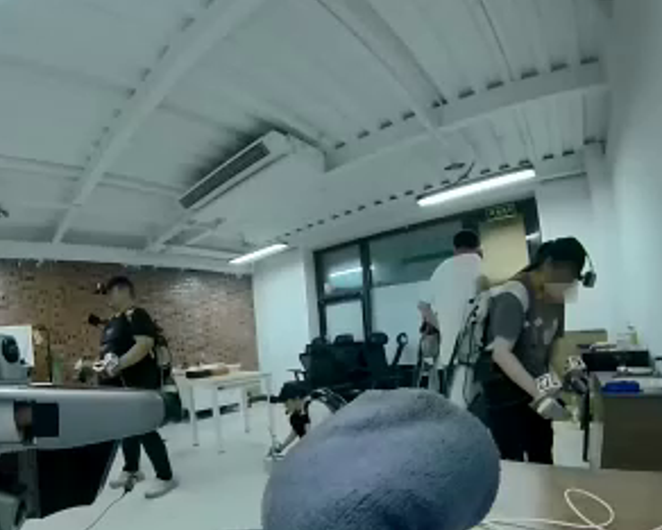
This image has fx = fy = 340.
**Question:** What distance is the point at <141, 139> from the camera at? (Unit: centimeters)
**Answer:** about 288.6 centimeters

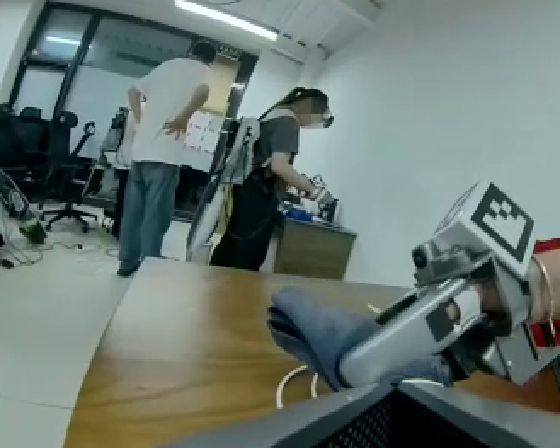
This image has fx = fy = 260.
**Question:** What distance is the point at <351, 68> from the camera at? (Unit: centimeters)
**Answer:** about 239.8 centimeters

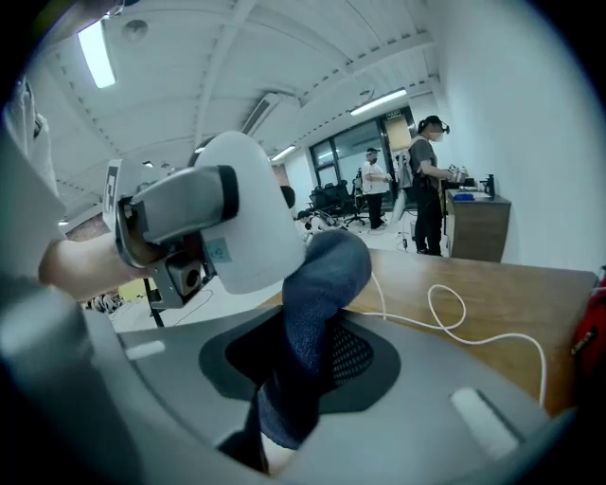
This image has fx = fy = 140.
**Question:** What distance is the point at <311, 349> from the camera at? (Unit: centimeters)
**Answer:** about 7.7 centimeters

